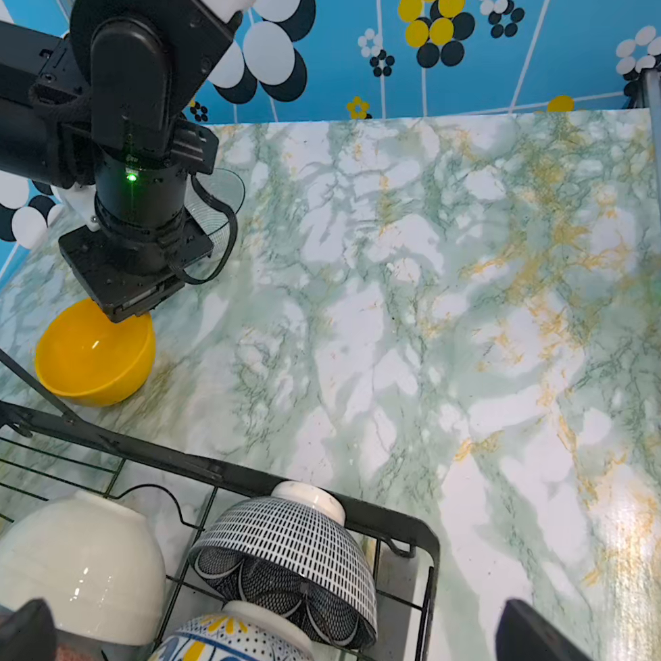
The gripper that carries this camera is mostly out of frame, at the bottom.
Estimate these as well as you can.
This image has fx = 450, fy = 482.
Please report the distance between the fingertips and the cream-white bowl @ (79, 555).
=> ~19.6 cm
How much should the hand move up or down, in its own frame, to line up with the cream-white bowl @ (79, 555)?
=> down: 11.4 cm
